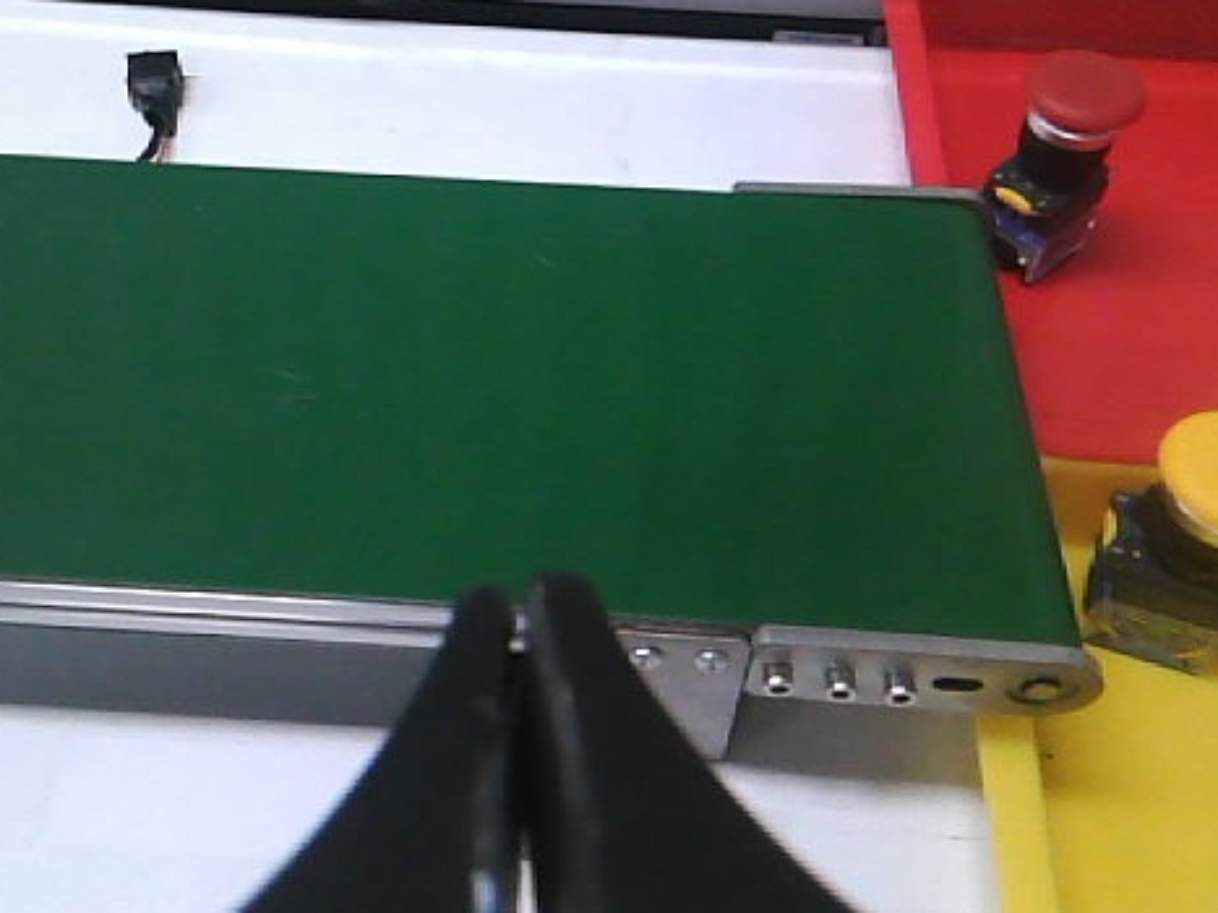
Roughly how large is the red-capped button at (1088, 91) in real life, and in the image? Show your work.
Real size ≈ 3.6 cm
Opposite edges: (1028, 91), (1143, 91)
Size in the image = 1143 − 1028 = 115 px
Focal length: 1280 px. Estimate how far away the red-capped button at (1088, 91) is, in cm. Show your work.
Depth = focal length × real size ÷ size in the image = 1280 × 3.6 ÷ 115 = 40.1 cm
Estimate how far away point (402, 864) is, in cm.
7.1
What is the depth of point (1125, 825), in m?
0.34
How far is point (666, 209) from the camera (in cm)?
39.1
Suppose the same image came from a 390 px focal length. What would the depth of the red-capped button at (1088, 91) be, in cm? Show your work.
Depth = focal length × real size ÷ size in the image = 390 × 3.6 ÷ 115 = 12.2 cm
